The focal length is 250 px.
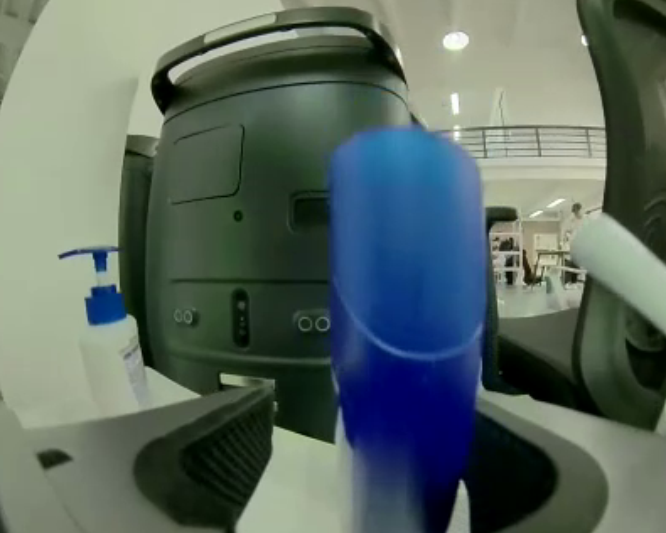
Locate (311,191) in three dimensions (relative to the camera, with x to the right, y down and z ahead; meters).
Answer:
(-0.033, -0.110, 0.364)

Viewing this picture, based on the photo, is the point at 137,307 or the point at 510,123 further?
the point at 510,123

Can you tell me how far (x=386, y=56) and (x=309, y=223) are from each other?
31.9cm

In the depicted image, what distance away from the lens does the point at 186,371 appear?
416 millimetres

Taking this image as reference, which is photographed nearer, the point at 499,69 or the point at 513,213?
the point at 513,213

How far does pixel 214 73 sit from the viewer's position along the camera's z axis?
1.293 ft

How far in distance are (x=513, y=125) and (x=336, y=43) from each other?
6200 millimetres

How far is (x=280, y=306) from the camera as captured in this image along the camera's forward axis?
0.376 m

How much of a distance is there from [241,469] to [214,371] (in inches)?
15.37

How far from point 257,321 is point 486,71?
20.369 ft

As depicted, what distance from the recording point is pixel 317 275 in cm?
36.6

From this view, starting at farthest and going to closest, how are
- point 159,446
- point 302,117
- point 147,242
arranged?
point 147,242 > point 302,117 > point 159,446

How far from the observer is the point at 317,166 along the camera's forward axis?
36.3cm

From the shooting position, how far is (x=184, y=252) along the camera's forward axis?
1.347 feet

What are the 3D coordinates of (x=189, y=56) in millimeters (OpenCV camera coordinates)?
(-260, -364, 344)

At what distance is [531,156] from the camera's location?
4.048 metres

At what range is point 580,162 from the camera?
3.618m

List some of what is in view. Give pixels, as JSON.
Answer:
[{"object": "bottle", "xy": [403, 393]}]
